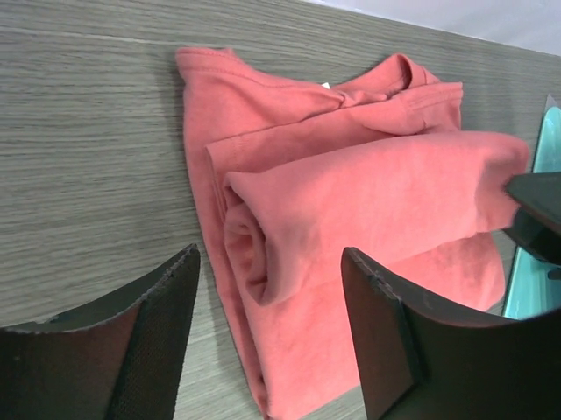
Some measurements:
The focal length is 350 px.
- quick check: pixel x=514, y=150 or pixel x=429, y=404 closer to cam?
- Looks like pixel x=429, y=404.
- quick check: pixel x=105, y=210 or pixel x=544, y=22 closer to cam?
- Looks like pixel x=105, y=210.
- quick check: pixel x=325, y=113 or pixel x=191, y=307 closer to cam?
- Looks like pixel x=191, y=307.
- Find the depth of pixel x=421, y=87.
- Depth: 0.268 metres.
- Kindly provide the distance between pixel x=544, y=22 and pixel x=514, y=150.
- About 0.199 metres apart.
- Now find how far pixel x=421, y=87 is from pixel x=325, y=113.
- It's about 0.098 metres.
